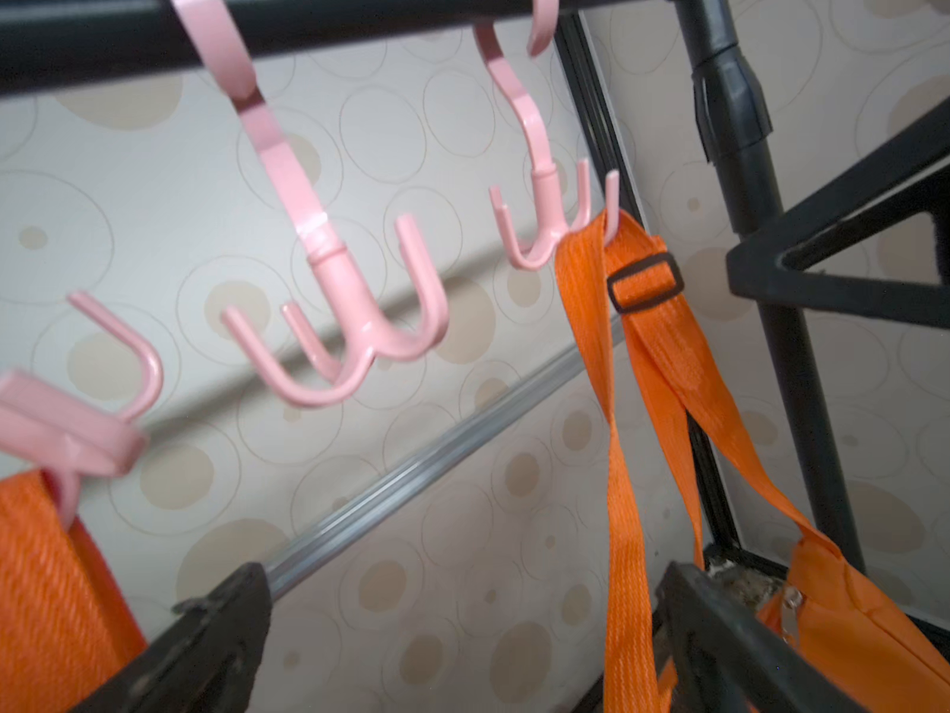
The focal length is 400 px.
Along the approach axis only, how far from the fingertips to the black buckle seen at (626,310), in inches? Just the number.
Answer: 5.1
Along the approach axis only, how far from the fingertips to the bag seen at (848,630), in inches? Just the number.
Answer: 3.1
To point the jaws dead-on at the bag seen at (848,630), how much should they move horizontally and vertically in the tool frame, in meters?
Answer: right: 0.225, then down: 0.154
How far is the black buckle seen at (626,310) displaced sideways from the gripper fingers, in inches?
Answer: right: 3.2
